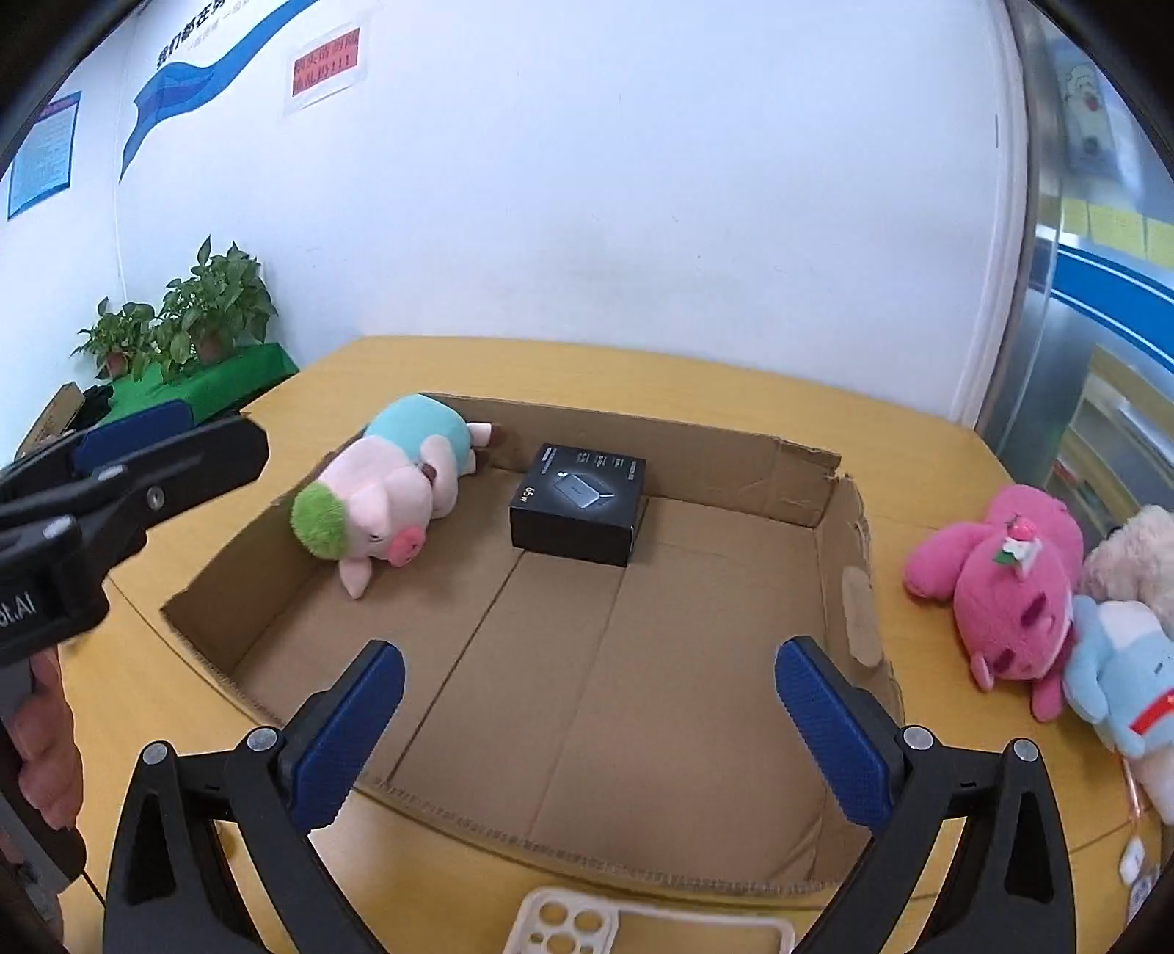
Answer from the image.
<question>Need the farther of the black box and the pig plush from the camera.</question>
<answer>Depth comparison of the black box and the pig plush: the farther is the black box.</answer>
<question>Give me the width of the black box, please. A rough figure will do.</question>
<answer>A grasp on the black box requires a jaw opening of about 10 centimeters.</answer>
